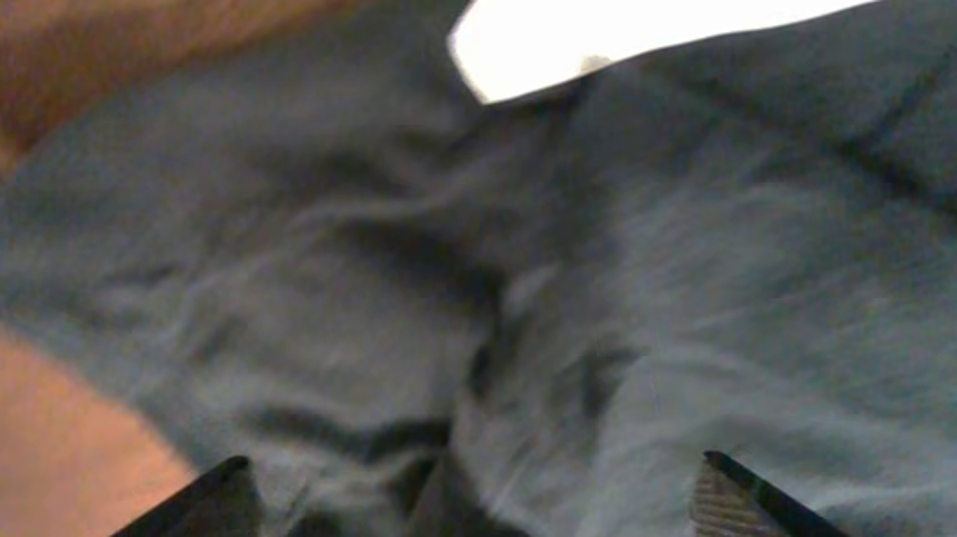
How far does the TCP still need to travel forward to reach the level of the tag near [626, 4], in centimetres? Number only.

3.4

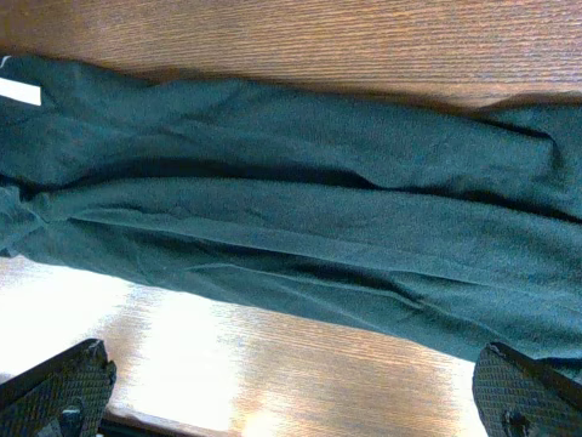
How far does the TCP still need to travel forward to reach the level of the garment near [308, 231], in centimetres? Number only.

17.6

